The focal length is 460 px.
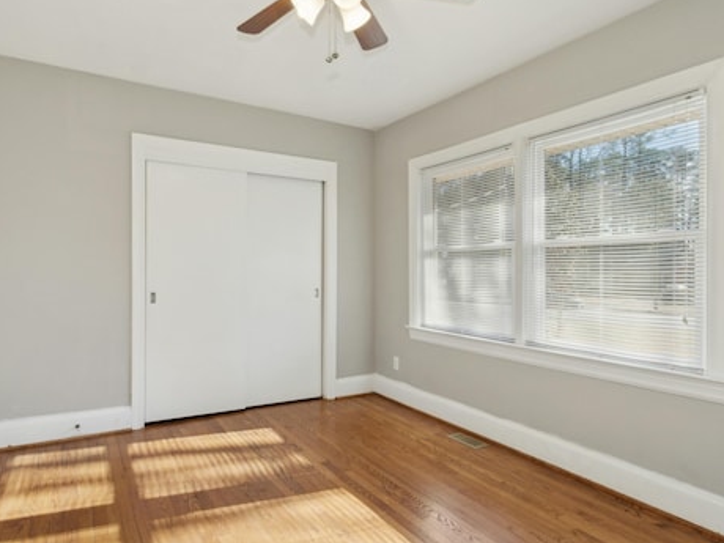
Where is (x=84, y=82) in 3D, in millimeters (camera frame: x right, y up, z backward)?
(-1990, 1350, -3275)

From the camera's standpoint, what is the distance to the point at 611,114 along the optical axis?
105 inches

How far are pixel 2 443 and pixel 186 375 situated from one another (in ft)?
4.02

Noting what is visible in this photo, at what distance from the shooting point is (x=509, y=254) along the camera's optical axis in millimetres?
3321

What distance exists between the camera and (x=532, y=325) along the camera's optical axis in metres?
3.13

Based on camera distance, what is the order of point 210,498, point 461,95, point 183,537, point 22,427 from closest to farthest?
point 183,537, point 210,498, point 22,427, point 461,95

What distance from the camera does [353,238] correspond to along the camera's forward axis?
4558mm

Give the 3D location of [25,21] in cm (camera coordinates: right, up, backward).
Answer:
(-192, 143, -261)

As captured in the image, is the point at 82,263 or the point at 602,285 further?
the point at 82,263

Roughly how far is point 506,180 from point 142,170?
8.80 ft

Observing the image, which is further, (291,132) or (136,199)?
(291,132)

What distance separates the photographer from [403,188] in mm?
4276

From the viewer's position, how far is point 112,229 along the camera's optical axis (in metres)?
3.37

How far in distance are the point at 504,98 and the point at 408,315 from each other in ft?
6.37

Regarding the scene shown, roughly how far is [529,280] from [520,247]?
23 cm

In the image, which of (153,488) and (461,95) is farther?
(461,95)

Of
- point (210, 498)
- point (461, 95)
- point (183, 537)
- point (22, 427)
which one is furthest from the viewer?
point (461, 95)

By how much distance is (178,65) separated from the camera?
3177mm

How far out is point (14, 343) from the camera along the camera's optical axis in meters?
3.05

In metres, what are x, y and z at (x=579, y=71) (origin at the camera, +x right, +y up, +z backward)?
(1.30, 1.19, -2.83)

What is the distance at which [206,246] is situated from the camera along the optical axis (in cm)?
377

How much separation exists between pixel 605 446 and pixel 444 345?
55.0 inches

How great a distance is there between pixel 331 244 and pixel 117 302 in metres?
1.89
